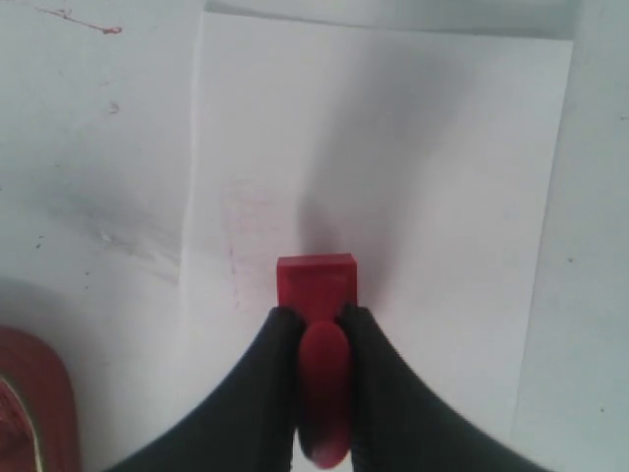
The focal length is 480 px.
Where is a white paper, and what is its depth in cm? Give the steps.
Pixel: (396, 149)
Edges: (192, 205), (538, 241)
Apparent span = sqrt((538 - 192)^2 + (241 - 205)^2) = 348 px
Real span ≈ 10.7 cm
Depth = focal length * real span / apparent span = 480 * 10.7 / 348 = 14.8 cm
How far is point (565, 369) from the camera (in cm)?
15.4
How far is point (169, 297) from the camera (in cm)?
15.1
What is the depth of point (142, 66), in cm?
14.5
